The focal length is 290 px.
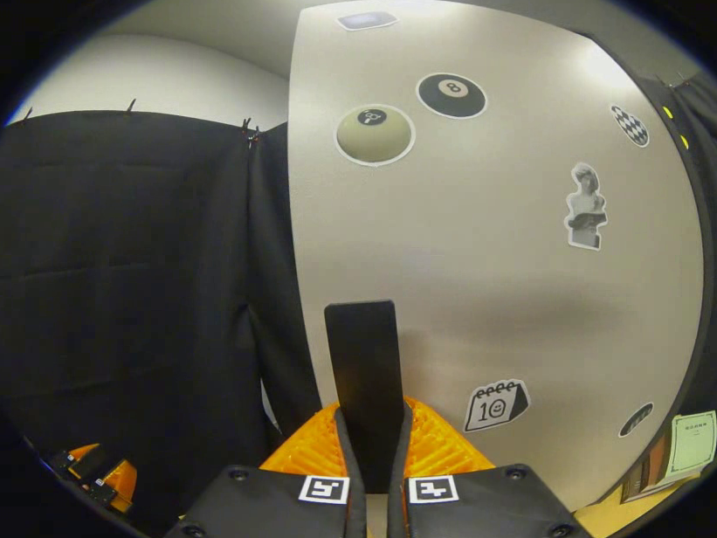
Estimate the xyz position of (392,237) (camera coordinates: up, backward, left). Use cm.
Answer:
(2.0, -14.8, -1.8)

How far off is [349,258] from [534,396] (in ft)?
0.479

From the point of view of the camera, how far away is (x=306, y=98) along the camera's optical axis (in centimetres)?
16.2

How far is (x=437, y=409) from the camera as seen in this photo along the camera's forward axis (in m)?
0.139

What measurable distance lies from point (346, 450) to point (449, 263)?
0.114 m

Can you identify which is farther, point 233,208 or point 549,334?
point 233,208

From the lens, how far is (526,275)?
0.132 metres

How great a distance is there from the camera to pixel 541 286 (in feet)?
0.423

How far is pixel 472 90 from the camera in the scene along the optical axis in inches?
5.48

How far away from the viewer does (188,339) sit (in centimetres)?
38.5

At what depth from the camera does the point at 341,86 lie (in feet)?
0.516

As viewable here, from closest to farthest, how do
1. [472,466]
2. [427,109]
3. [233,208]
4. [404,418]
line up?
[472,466] < [404,418] < [427,109] < [233,208]

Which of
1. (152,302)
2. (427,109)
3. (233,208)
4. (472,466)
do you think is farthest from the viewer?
(233,208)

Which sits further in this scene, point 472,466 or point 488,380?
point 488,380

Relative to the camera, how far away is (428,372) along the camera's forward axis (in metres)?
0.141

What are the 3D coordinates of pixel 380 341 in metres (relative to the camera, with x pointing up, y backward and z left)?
(-0.034, -0.112, -0.009)

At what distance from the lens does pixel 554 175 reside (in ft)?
0.415

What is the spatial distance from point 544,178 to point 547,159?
16mm

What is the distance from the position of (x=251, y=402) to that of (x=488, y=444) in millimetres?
433

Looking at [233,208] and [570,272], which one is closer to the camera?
[570,272]

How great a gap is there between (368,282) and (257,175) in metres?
0.562

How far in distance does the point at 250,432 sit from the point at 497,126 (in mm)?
568

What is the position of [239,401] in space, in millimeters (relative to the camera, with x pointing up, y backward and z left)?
(-259, -407, 214)
